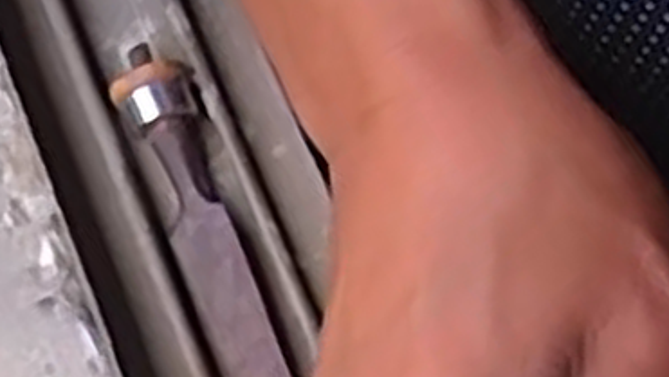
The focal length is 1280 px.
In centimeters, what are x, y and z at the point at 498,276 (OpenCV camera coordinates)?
(2.9, 1.6, 22.8)

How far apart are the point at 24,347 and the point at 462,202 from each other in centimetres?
15.0

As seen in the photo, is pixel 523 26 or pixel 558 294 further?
pixel 523 26

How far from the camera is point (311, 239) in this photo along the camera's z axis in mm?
333

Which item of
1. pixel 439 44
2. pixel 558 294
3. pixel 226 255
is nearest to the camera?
pixel 558 294

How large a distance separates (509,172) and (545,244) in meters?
0.02

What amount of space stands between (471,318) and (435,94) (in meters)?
0.05

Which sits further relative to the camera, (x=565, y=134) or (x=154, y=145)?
(x=154, y=145)

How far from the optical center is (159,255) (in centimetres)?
32.6

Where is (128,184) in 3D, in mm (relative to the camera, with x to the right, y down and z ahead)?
(-53, -1, 333)

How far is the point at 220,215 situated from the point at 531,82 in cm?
10.6

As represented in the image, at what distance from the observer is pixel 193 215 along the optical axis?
331 mm

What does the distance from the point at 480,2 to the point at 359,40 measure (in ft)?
0.08

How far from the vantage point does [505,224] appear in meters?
0.23

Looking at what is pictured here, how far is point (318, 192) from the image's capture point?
33.6cm

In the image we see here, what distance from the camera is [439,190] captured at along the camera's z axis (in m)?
0.24

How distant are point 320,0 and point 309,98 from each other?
2.4 cm

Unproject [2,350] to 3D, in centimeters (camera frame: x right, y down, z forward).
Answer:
(-8.8, 4.3, 33.7)

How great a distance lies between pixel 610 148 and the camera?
24.6 cm

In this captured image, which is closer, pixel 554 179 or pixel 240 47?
pixel 554 179

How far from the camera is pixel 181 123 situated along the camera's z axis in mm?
332

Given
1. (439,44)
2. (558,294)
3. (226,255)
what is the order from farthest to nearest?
1. (226,255)
2. (439,44)
3. (558,294)

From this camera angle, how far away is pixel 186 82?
33.7cm
